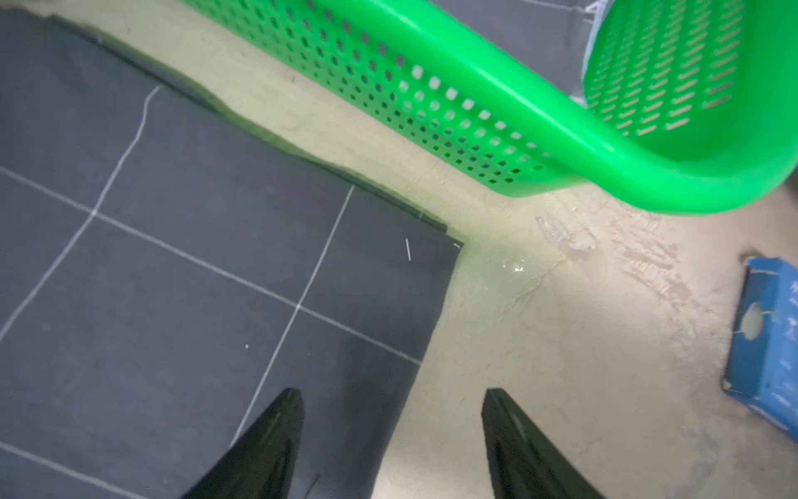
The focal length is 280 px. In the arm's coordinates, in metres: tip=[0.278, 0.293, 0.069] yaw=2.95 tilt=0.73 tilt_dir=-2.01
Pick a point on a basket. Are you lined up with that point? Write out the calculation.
Basket: pixel (683, 137)
Going straight down, the gripper lands at: (373, 377)
Error right in the picture: about 0.118 m
Error up in the picture: about 0.097 m
Picture right, in the arm's axes = (cos(yaw), sin(yaw)) = (cos(2.95), sin(2.95)) = (-0.982, 0.190)
Picture up, in the arm's axes = (-sin(yaw), cos(yaw)) = (-0.190, -0.982)
Move = error right * picture right + error up * picture up = 0.118 * (-0.982, 0.190) + 0.097 * (-0.190, -0.982) = (-0.134, -0.073) m
New position = tip + move = (0.278, 0.293) + (-0.134, -0.073) = (0.144, 0.220) m
Distance to move = sqrt((-0.134)^2 + (-0.073)^2) = 0.153 m
Lined up (within 0.02 m)? 0.153 >= 0.02, so no
